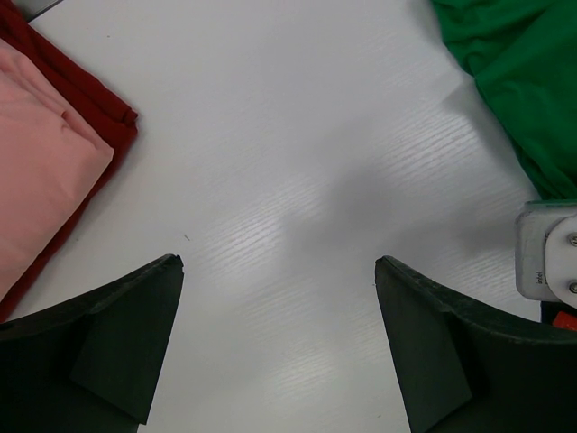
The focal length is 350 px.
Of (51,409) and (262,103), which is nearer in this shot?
(51,409)

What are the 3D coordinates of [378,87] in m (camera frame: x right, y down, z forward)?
(0.072, -0.110, 0.288)

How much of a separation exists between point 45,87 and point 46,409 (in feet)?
0.995

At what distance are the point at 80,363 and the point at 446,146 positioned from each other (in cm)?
28.4

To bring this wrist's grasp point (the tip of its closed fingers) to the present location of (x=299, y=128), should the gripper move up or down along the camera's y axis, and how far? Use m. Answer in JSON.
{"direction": "up", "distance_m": 0.095}

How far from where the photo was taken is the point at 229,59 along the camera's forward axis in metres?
0.302

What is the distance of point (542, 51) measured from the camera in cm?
23.6

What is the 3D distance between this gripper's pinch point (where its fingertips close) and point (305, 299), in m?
0.164

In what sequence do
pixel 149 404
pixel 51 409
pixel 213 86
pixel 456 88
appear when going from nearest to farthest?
pixel 51 409 → pixel 149 404 → pixel 456 88 → pixel 213 86

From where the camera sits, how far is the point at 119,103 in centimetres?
30.2

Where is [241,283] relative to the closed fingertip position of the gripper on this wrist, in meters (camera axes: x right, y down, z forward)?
(-0.038, 0.038, 0.161)

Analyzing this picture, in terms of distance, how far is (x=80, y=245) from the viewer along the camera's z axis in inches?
12.80

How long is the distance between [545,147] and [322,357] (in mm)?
236

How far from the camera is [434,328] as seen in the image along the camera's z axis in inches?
3.47

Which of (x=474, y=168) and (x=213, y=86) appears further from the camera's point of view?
(x=213, y=86)

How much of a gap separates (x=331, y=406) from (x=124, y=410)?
0.247 metres

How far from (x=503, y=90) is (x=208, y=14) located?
0.803 feet

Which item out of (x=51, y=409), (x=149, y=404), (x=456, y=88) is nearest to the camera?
(x=51, y=409)

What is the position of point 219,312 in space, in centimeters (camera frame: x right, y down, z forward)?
(-6.4, 8.1, 31.4)

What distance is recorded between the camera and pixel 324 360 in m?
0.305

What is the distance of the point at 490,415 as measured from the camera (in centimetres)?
6.8

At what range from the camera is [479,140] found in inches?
11.06

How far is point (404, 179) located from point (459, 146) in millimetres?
51

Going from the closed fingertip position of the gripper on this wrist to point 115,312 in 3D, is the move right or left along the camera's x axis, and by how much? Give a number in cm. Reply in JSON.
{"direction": "left", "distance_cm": 4.1}

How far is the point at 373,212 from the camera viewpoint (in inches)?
11.57

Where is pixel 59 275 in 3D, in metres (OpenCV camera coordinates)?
(-0.218, 0.051, 0.329)
